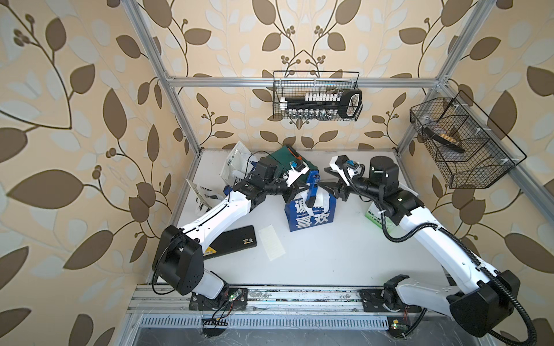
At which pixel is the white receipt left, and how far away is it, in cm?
(274, 248), 88.1 cm
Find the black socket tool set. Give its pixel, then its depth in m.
(344, 104), 0.853 m
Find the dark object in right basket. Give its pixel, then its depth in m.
(437, 138), 0.752 m
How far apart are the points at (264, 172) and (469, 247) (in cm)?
80.9
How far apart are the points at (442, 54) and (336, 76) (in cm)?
42.1
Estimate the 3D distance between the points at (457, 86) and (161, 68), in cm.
121.5
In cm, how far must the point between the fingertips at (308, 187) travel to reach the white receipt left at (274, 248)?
31.1
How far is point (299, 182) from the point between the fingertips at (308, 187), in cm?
5.7
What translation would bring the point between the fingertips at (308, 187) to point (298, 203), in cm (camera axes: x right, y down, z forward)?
-3.3, 6.6, 6.0
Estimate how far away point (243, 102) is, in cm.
102.8
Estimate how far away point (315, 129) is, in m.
1.15
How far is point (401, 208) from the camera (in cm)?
51.6
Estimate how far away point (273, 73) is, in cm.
88.0
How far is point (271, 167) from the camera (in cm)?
63.3
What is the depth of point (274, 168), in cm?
63.9
